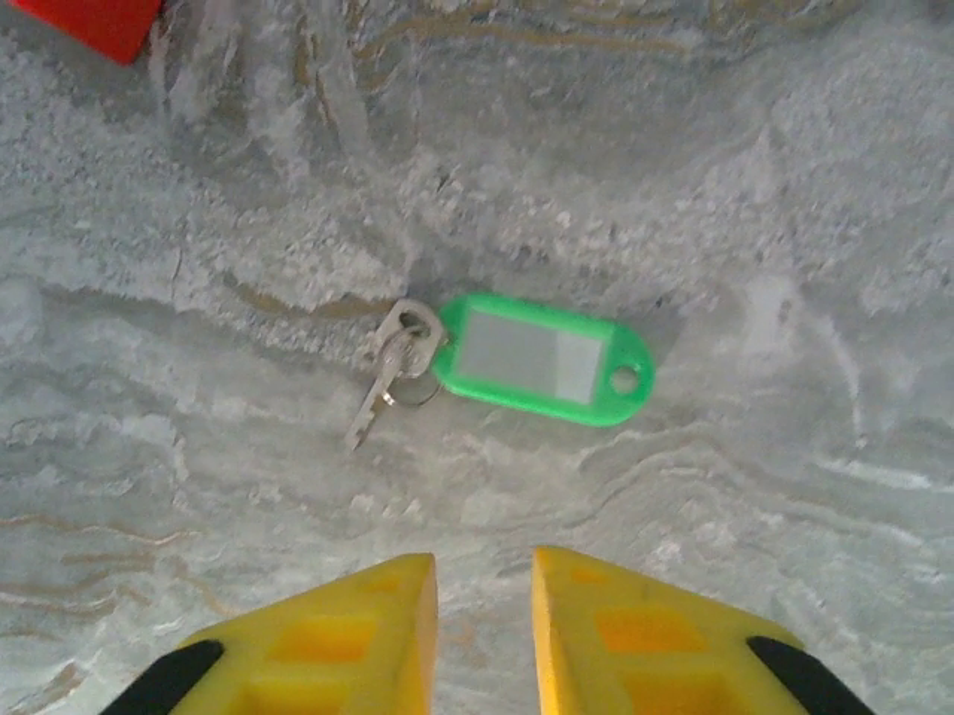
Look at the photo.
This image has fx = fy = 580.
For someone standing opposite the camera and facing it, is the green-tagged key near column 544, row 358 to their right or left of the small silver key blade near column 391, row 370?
left

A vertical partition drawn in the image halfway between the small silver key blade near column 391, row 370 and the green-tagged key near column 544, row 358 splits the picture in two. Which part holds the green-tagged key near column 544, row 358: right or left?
right

